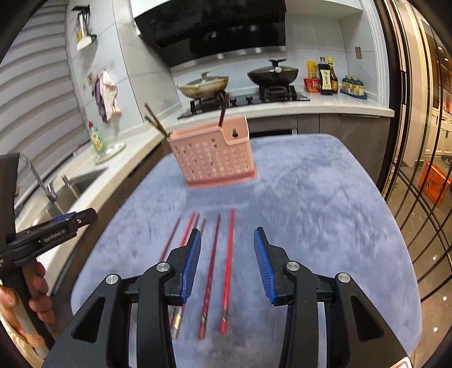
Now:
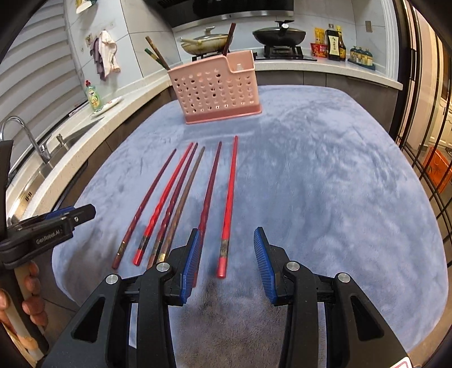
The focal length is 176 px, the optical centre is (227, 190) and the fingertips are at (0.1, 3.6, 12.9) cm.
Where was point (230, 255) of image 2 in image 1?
[229, 318]
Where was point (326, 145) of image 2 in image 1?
[312, 215]
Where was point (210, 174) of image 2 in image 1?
[211, 249]
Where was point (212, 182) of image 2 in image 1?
[214, 256]
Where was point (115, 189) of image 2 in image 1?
[128, 252]
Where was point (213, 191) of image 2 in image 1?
[214, 265]
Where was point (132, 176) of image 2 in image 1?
[142, 242]
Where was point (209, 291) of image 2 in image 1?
[214, 342]
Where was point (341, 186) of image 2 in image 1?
[320, 258]
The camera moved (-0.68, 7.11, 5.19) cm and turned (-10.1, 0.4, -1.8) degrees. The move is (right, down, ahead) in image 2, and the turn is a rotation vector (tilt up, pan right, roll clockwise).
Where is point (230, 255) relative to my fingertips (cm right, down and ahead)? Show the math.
In image 1: (229, 318)
Lens distortion: too large to triangulate
Depth ≈ 16.7 cm
Right of the camera ≈ 0.4 cm
Down from the camera ≈ 6.4 cm
From the fingertips = (right, down, depth) - fingertips = (0.4, 6.4, 16.7) - (0.1, 3.6, 12.9) = (0.3, 2.8, 3.8) cm
Between the fingers? no
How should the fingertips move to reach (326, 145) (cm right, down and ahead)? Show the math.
In image 1: (312, 215)
Lens distortion: too large to triangulate
Depth ≈ 24.6 cm
Right of the camera ≈ 16.2 cm
Down from the camera ≈ -7.3 cm
From the fingertips = (right, down, depth) - fingertips = (16.2, -7.3, 24.6) - (0.1, 3.6, 12.9) = (16.1, -10.9, 11.7) cm
Between the fingers? no
